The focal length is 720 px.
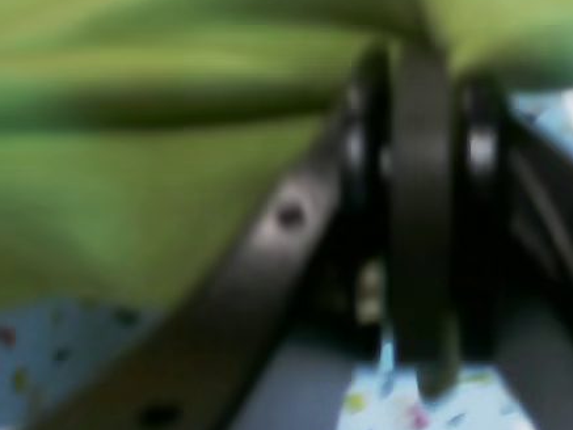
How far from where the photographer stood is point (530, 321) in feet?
0.279

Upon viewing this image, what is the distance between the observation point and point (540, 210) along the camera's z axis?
8.1 cm

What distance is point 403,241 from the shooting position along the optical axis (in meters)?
0.093

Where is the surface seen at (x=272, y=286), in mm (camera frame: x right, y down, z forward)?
(-1, 7, 76)

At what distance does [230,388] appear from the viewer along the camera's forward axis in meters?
0.065

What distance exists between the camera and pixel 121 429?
0.062 metres

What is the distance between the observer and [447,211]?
0.300 ft

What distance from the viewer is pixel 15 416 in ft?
1.396

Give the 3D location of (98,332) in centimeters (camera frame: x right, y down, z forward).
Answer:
(-9.7, 6.2, 42.5)

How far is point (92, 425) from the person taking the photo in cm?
6.3

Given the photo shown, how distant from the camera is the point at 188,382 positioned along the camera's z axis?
67 mm
